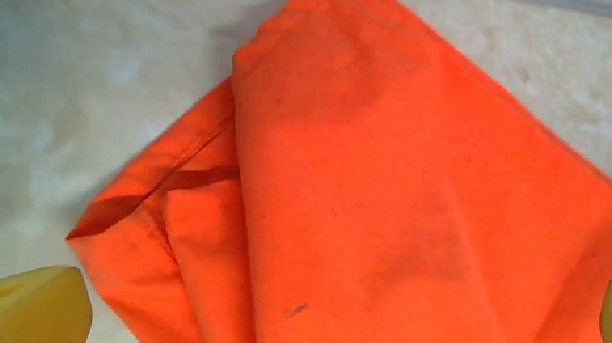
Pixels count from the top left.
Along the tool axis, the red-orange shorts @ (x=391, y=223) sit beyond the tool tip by 17.6 centimeters.
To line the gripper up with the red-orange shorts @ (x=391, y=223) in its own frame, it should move 2.7 centimeters to the right and 12.3 centimeters down.
